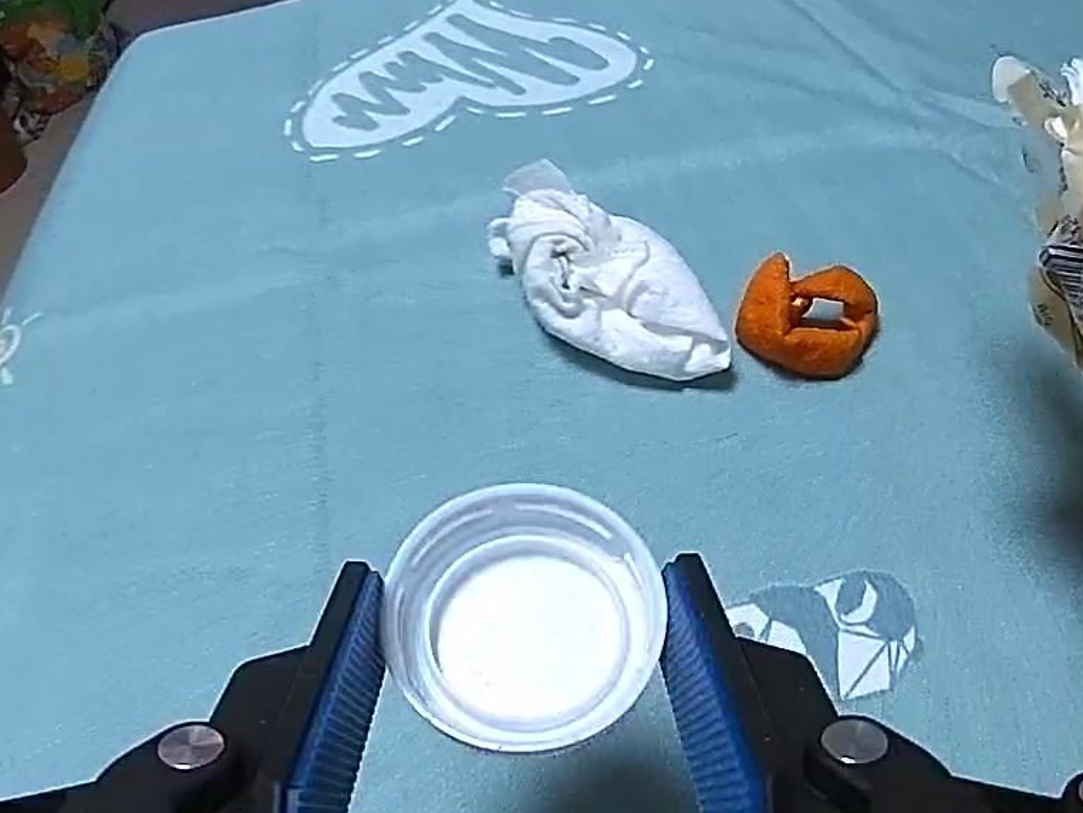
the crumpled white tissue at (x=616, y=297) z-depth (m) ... 0.249
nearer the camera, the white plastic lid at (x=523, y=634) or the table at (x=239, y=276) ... white plastic lid
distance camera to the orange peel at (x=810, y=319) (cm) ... 25.1
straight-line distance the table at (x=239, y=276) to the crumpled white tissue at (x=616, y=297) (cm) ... 14.4
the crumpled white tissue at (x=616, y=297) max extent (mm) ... 84
